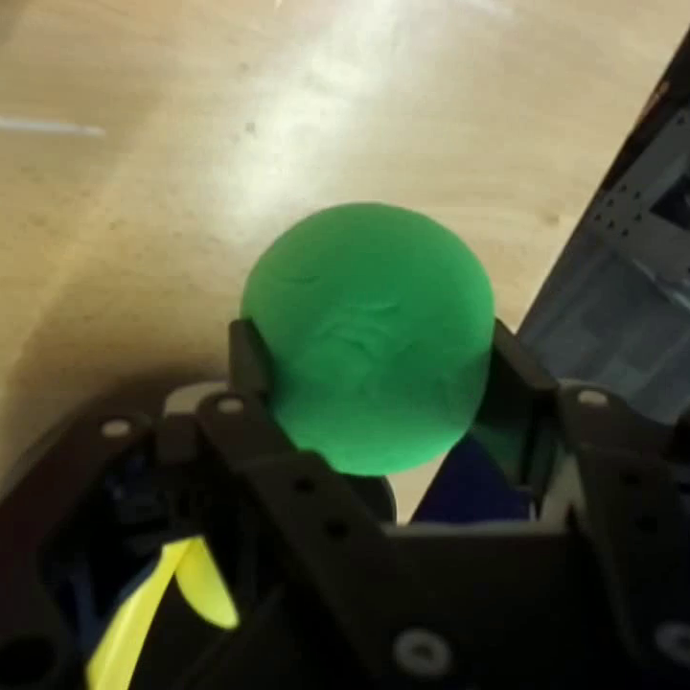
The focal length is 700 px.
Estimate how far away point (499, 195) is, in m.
0.279
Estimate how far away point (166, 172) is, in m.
0.225
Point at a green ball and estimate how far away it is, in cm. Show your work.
Pixel: (369, 336)
Edges: (274, 370), (493, 298)
Size in pixels = √((493 - 274)² + (370 - 298)²) = 231 px
Actual size ≈ 4.9 cm
Depth = focal length · actual size / size in pixels = 700 · 4.9 / 231 = 14.8 cm
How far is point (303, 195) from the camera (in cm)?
24.9
